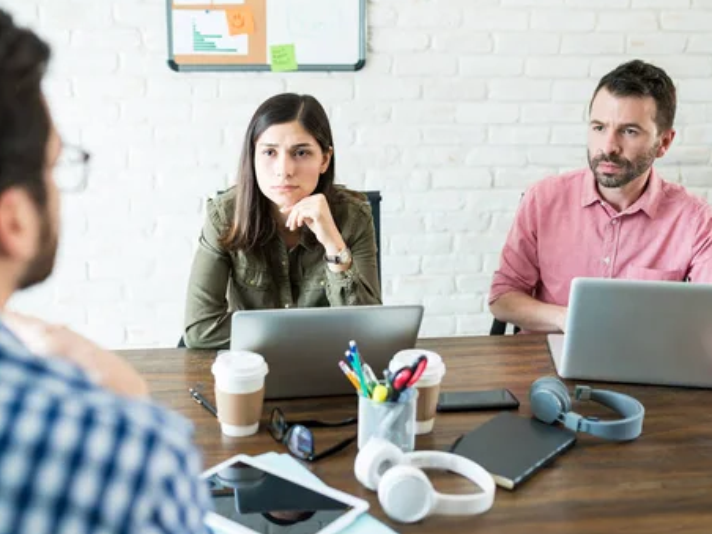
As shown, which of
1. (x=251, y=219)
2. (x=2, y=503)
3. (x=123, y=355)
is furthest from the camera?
(x=251, y=219)

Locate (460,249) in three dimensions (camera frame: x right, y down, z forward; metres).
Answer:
(0.37, -0.06, 2.72)

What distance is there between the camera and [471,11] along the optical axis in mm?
2523

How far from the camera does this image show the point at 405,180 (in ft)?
8.60

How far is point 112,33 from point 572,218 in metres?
1.50

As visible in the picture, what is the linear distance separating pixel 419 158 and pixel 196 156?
76 cm

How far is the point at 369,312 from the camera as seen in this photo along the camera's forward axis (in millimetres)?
1226

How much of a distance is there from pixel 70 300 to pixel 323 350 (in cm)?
159

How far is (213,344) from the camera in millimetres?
1533

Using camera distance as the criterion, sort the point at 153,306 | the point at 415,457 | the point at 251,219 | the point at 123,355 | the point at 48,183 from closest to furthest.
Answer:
the point at 48,183 < the point at 415,457 < the point at 123,355 < the point at 251,219 < the point at 153,306

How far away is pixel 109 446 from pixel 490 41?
2324mm

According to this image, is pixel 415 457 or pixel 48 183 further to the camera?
pixel 415 457

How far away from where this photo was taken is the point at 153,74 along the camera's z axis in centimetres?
239

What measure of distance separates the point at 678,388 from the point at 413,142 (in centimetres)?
143

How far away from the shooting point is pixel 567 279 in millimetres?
2007

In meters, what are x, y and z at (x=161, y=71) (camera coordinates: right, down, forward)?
(-0.62, -0.63, 2.39)

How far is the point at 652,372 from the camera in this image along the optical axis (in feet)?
4.46

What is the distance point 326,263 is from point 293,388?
1.76ft

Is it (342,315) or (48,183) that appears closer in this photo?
(48,183)

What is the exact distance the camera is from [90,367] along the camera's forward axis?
0.88 m

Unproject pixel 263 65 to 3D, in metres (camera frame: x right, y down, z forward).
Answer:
(-0.30, -0.65, 2.43)

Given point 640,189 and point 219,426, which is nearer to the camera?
point 219,426

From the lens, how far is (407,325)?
1.26 metres
